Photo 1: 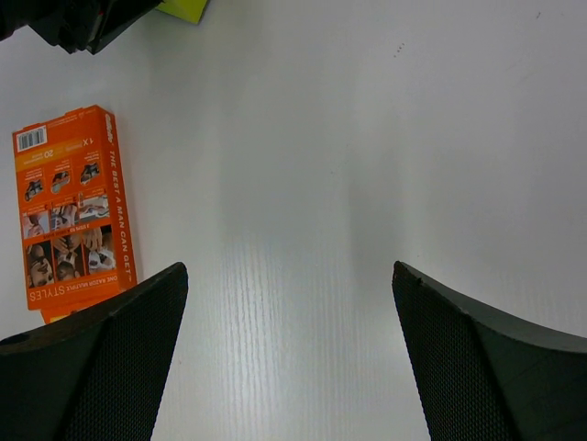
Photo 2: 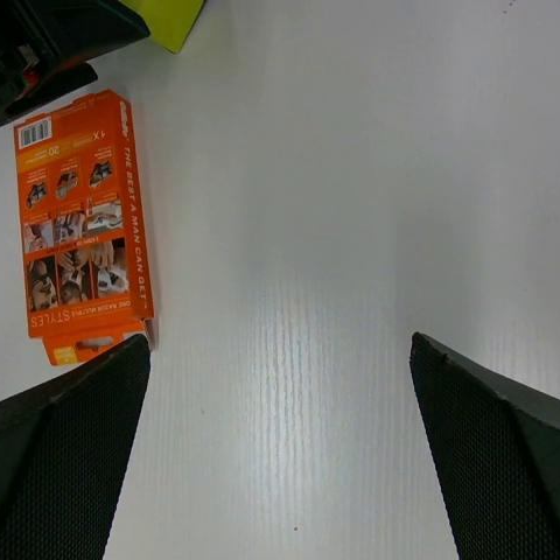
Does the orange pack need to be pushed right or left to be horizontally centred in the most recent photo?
right
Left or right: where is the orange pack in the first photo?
left
